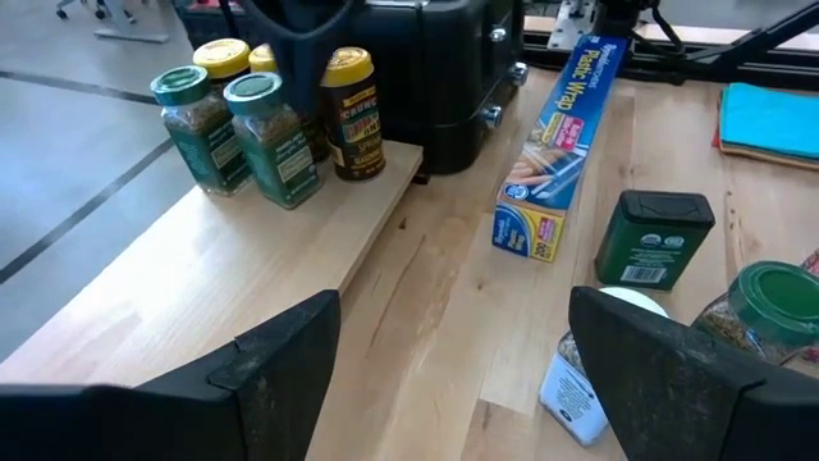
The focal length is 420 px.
- Which is the shorter reach from the fingertips, the green-lidded jar at column 195, row 109 or the white-lidded jar at column 570, row 401?
(A) the green-lidded jar
(B) the white-lidded jar
- B
- How much more forward travel do the fingers need to be level with the yellow-lidded jar at column 223, row 53?
(A) 4 cm
(B) 29 cm
(C) 7 cm
(D) 15 cm
- B
- In order to align with the yellow-lidded jar at column 223, row 53, should the arm translate left or right?
(A) right
(B) left
- B
- In image space from the wrist cam, does the gripper go up or down toward the yellow-lidded jar at column 223, row 53?
(A) up
(B) down
- A
